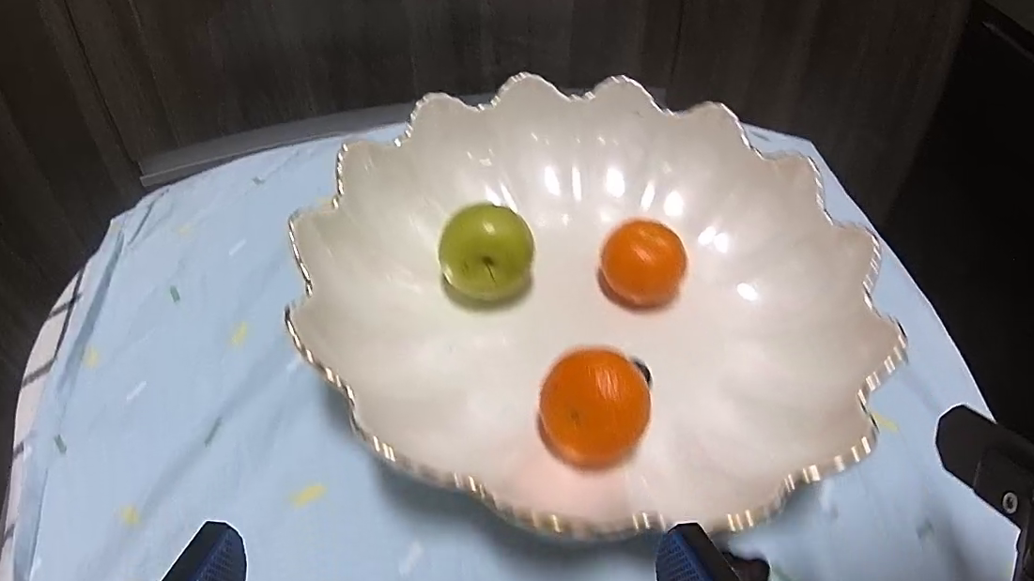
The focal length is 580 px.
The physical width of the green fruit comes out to 46mm.
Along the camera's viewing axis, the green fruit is 272mm out.
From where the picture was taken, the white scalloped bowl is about 265mm away.
